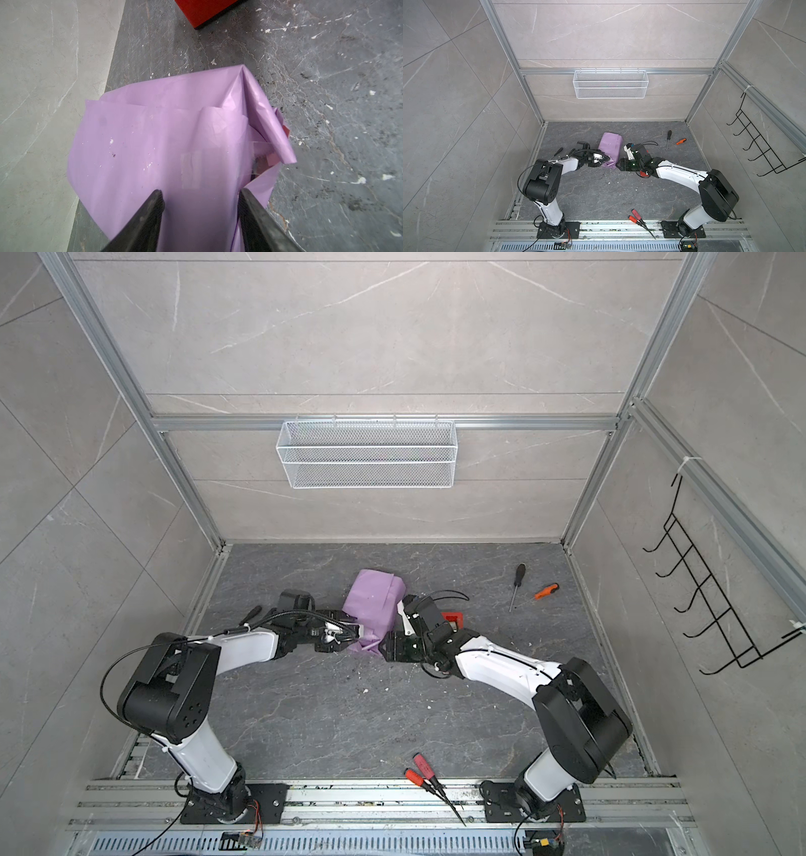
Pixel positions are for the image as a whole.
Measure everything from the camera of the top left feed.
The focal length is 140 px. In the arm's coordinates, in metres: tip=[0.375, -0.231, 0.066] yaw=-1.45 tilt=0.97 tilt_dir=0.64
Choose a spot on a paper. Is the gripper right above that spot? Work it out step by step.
Paper: pixel (152, 142)
Where the gripper would land: (200, 201)
Gap right in the picture ≈ -0.036 m
Gap up in the picture ≈ 0.039 m
Picture right, in the arm's axes = (cos(yaw), sin(yaw)) = (cos(-1.45), sin(-1.45)) = (0.121, -0.993)
Picture up, in the arm's axes = (-sin(yaw), cos(yaw)) = (0.993, 0.121)
Move = gap right × picture right + gap up × picture up = -0.036 × (0.121, -0.993) + 0.039 × (0.993, 0.121) = (0.034, 0.040) m
New position = tip + move = (0.375, -0.231) + (0.034, 0.040) = (0.409, -0.191) m
Length of the move = √(0.034² + 0.040²) = 0.052 m
Lined up (within 0.02 m)? 0.052 ≥ 0.02, so no
